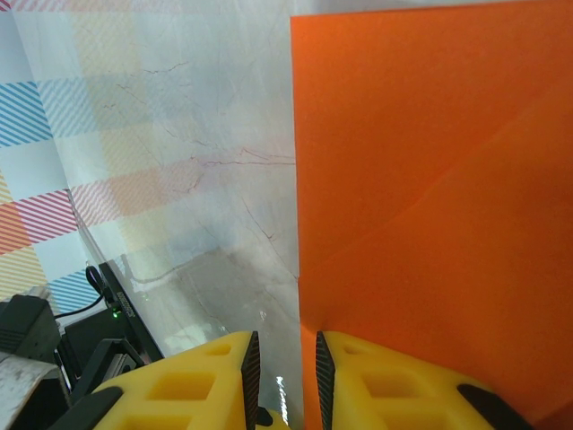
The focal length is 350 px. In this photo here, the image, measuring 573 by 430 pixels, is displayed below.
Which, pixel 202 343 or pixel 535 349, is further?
pixel 202 343

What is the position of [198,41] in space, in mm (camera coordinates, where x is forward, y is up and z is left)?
(104, 51, 26)

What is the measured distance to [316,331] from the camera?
0.317 ft

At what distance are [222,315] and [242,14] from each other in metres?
0.125

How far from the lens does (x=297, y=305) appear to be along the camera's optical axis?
107 mm

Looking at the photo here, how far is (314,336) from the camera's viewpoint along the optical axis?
98 mm

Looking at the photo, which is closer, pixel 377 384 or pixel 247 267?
pixel 377 384

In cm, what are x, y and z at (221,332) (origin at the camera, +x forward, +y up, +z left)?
(17.3, -5.8, 3.2)

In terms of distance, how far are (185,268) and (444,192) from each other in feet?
0.515

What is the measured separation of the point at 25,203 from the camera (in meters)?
0.563

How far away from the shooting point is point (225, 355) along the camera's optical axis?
0.076m

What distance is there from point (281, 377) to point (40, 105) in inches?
22.91

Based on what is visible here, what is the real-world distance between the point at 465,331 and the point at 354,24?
56mm

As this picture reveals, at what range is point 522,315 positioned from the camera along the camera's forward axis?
53 millimetres

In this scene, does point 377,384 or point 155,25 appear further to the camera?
point 155,25

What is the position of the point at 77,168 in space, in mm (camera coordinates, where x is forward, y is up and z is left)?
(398, 53, 239)

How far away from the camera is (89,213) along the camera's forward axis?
43.7 centimetres

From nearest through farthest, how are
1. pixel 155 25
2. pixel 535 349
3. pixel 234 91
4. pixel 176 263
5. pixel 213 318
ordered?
pixel 535 349 → pixel 234 91 → pixel 155 25 → pixel 213 318 → pixel 176 263

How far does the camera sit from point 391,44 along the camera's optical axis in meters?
0.055

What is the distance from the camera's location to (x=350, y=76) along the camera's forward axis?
0.063 m

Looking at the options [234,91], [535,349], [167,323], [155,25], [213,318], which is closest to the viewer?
[535,349]

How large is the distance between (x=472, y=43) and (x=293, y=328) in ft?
0.301

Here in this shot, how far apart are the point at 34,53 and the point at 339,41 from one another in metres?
0.447
